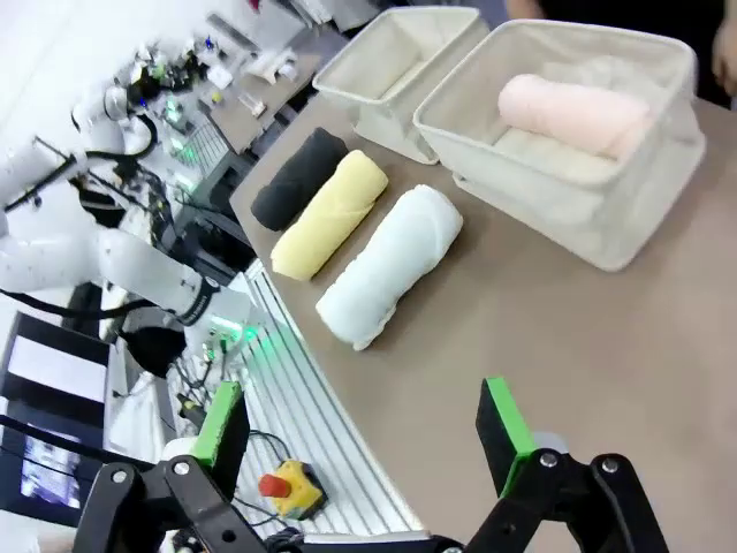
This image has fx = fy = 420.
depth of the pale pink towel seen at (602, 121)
14.7 inches
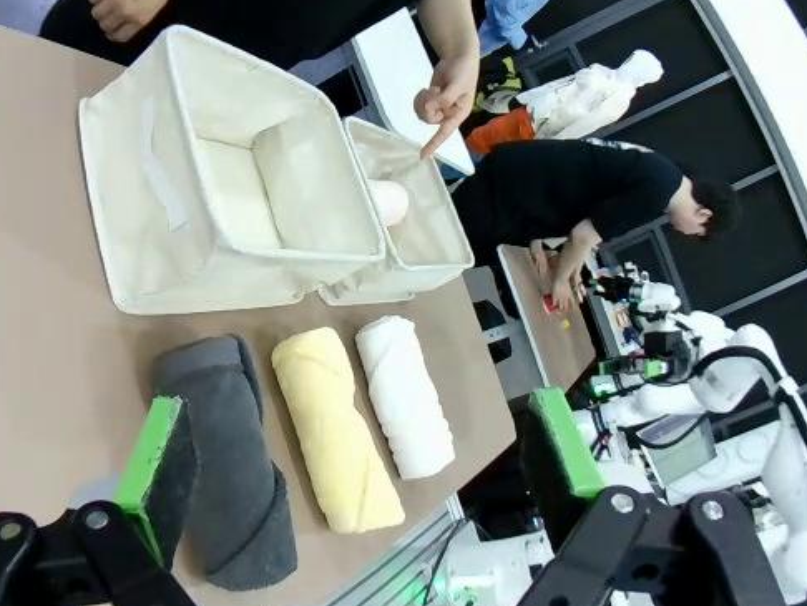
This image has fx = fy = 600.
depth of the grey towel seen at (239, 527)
16.4 inches
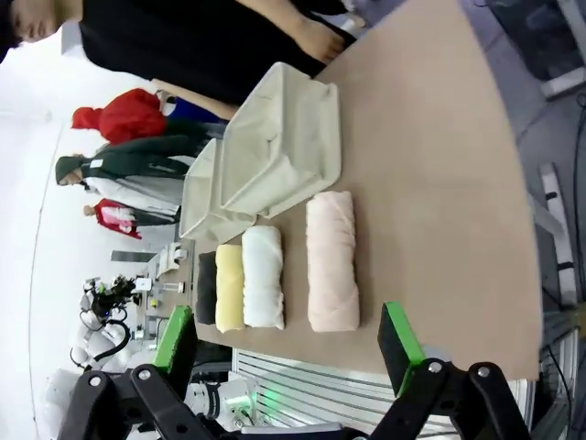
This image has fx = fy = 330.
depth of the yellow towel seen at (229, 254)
32.4 inches
